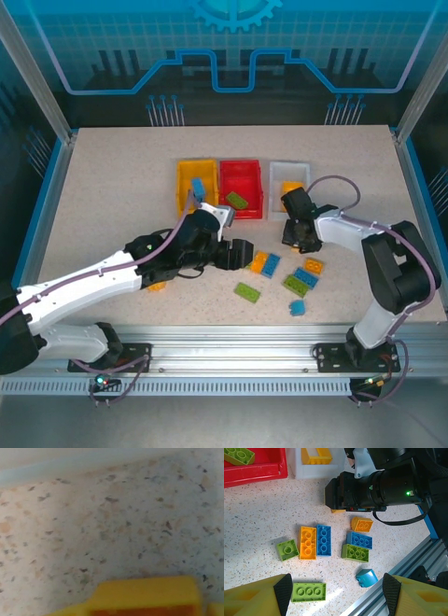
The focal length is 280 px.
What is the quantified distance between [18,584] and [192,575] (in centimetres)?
6.3

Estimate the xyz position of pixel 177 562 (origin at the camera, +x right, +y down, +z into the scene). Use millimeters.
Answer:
(22, 10, 95)

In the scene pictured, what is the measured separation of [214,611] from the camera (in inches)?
3.19

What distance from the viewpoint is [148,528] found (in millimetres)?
95

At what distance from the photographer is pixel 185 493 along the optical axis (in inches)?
3.55

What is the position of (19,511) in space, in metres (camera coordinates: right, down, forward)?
(-0.032, -0.007, 0.103)

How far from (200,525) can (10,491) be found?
6.7cm

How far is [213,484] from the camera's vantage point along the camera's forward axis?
0.287ft

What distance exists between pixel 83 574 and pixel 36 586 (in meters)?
0.019

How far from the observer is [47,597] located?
0.353 ft

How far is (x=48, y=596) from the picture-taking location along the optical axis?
0.353ft

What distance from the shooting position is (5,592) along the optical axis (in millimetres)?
111

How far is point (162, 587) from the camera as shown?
0.085m

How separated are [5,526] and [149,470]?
0.055m

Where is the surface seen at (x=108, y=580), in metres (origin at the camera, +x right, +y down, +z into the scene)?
(-0.001, 0.017, 0.102)

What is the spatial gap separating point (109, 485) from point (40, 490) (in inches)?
0.96

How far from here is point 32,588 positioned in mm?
108

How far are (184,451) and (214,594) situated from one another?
0.163ft
